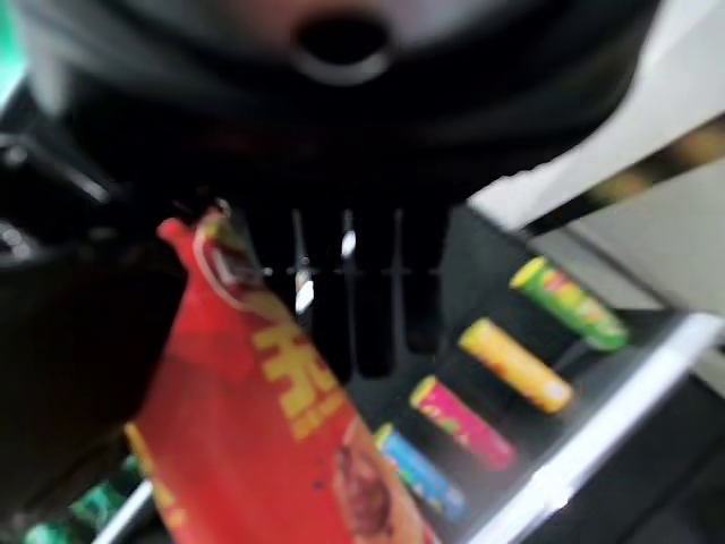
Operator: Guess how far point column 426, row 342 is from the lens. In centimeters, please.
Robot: roughly 12.2 cm
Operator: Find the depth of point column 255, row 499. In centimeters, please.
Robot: roughly 7.1 cm
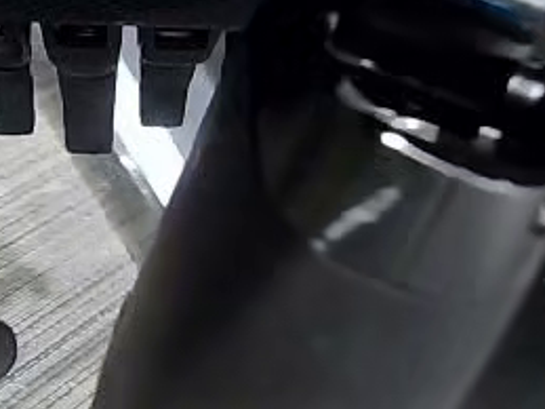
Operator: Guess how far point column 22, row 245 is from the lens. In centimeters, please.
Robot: roughly 62.8 cm
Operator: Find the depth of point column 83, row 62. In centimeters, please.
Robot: roughly 13.0 cm
